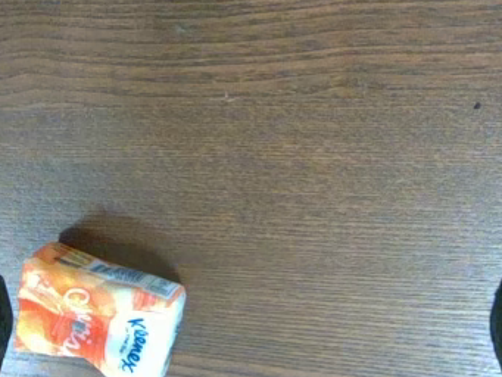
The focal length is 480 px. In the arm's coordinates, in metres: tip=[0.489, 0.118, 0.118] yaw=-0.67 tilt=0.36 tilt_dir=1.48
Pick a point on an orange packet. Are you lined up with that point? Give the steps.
Orange packet: at (99, 309)
Where the gripper would land: (300, 169)
Error right in the image: about -0.088 m
Error up in the image: about -0.063 m
Image right, in the arm's axes = (cos(yaw), sin(yaw)) = (cos(-0.67), sin(-0.67)) = (0.784, -0.621)
Image up, in the arm's axes = (-sin(yaw), cos(yaw)) = (0.621, 0.784)
Move = error right * image right + error up * image up = -0.088 * (0.784, -0.621) + (-0.063) * (0.621, 0.784) = (-0.108, 0.005) m
Goal = tip + move = (0.489, 0.118) + (-0.108, 0.005) = (0.381, 0.123) m
Distance to move = sqrt((-0.108)^2 + 0.005^2) = 0.108 m
Lined up (within 0.02 m)? 0.108 >= 0.02, so no
